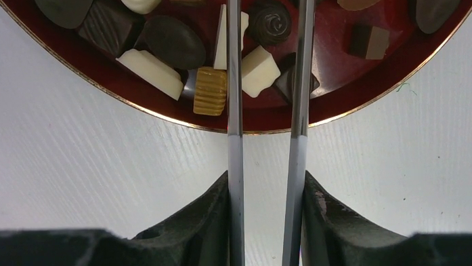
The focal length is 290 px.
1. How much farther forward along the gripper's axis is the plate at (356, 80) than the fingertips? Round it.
Around 8 cm forward.
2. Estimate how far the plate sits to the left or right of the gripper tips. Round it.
Best guess: 6 cm to the right.
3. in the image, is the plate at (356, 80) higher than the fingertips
Yes.
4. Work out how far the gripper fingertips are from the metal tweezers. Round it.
Around 4 cm, I'd say.
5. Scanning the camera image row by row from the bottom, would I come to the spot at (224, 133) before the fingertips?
No.
